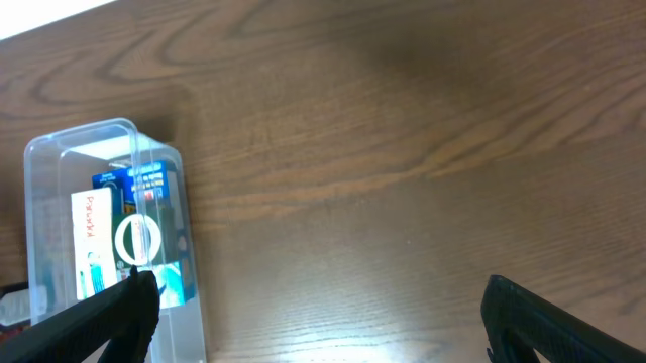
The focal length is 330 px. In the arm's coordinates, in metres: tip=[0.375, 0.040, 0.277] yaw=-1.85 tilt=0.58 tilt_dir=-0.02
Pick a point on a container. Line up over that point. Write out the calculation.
Container: at (82, 151)
Spot straight below the gripper: (362, 243)
Offset right in the picture ≈ -0.326 m
Offset up in the picture ≈ 0.102 m
Picture right, in the arm's axes = (cos(yaw), sin(yaw)) = (cos(-1.85), sin(-1.85)) = (-0.276, -0.961)
Picture up, in the arm's axes = (-sin(yaw), cos(yaw)) = (0.961, -0.276)
Move = offset right * picture right + offset up * picture up = -0.326 * (-0.276, -0.961) + 0.102 * (0.961, -0.276) = (0.188, 0.285) m
Target = tip + move = (0.375, 0.040) + (0.188, 0.285) = (0.563, 0.325) m
Distance to move = sqrt(0.188^2 + 0.285^2) = 0.341 m
Lined up to begin with (within 0.02 m)? 0.341 >= 0.02, so no
